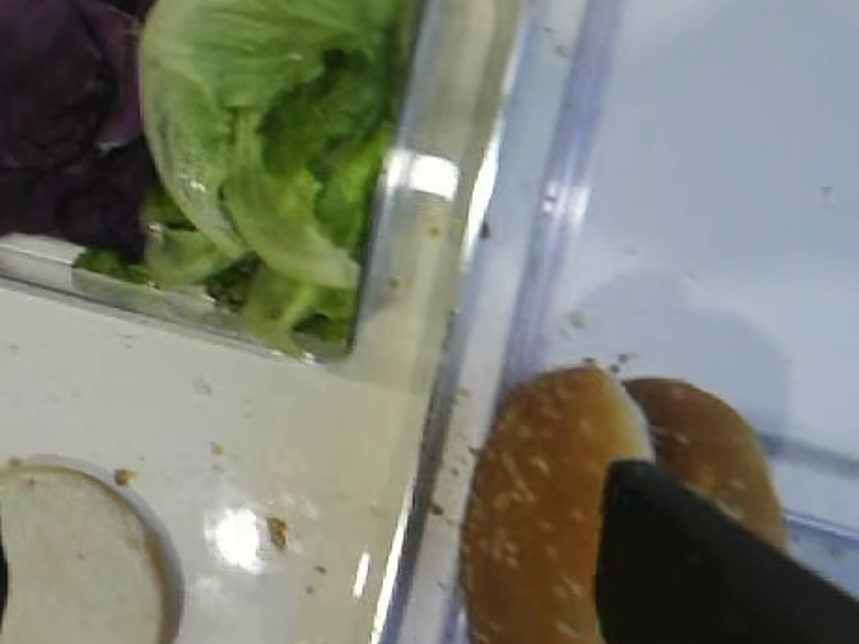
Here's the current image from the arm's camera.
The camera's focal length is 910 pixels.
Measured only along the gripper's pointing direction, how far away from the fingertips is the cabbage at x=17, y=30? 7.7 in.
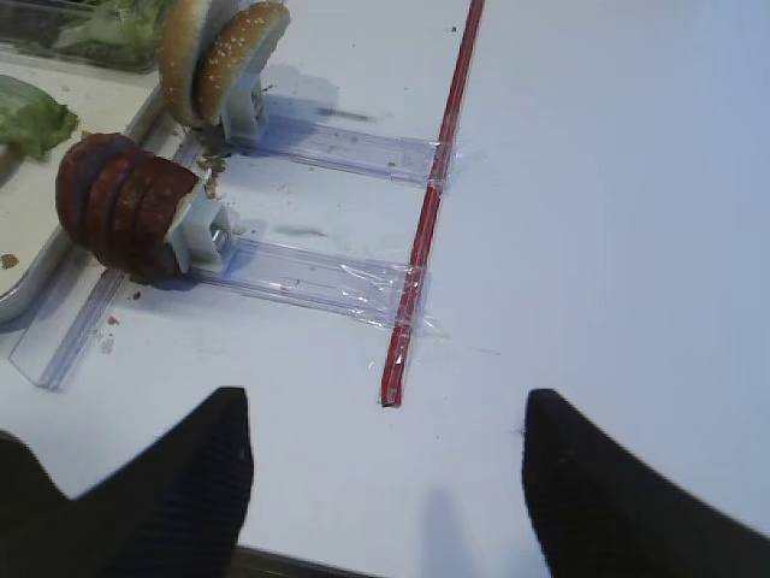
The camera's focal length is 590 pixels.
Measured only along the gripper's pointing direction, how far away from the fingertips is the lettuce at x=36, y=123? 11.3 in.
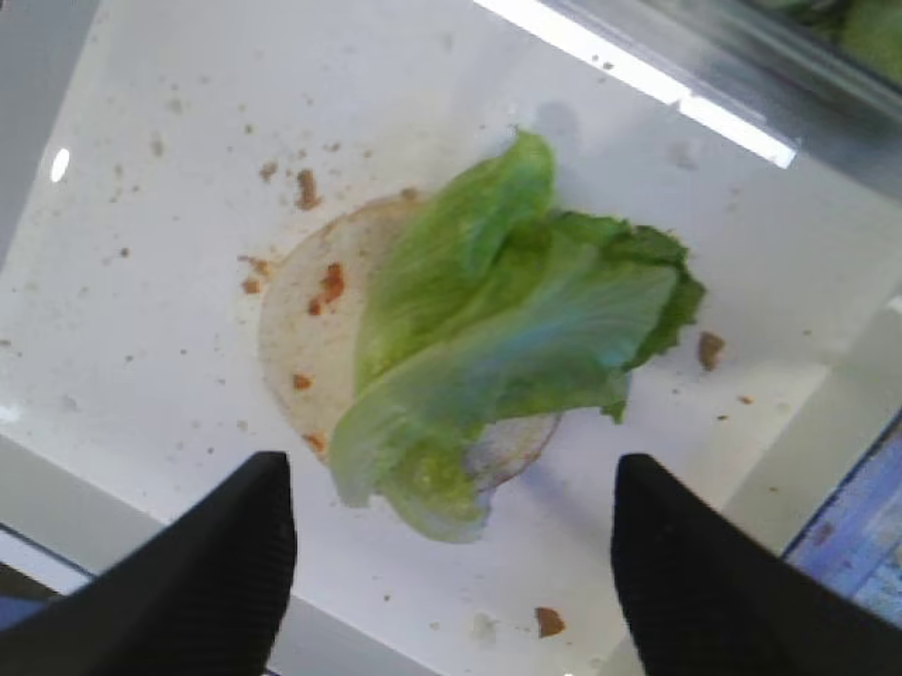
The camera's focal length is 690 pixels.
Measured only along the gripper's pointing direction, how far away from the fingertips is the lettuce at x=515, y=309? 2.1 in.
